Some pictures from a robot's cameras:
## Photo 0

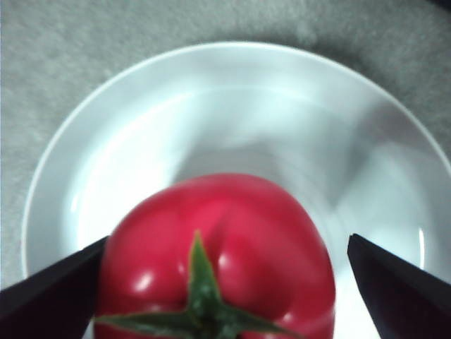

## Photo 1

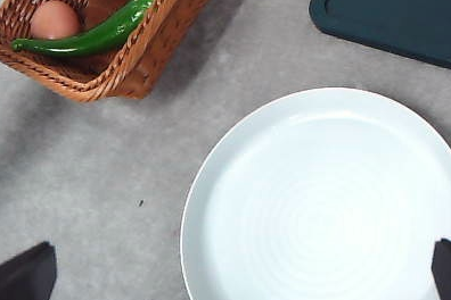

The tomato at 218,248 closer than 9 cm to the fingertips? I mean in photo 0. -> yes
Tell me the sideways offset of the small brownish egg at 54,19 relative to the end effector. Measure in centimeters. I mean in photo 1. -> Taken left-right from the claw, the small brownish egg at 54,19 is located 17.6 cm to the left.
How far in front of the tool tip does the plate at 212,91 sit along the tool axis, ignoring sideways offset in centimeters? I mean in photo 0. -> Along the tool axis, the plate at 212,91 sits beyond the tool tip by 3.0 cm.
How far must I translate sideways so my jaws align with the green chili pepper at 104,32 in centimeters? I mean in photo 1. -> Taken left-right from the claw, the green chili pepper at 104,32 is located 12.3 cm to the left.
